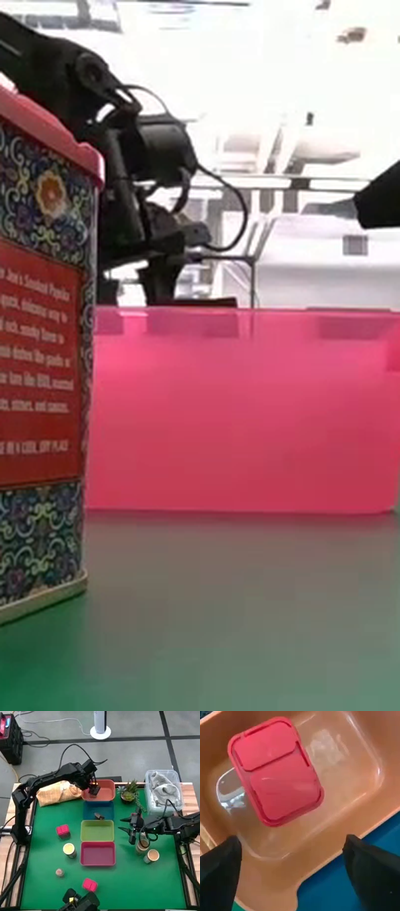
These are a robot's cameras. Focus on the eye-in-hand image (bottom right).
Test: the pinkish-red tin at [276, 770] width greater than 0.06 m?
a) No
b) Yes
a) No
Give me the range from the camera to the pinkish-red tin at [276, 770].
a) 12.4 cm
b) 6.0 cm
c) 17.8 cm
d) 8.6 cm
a) 12.4 cm
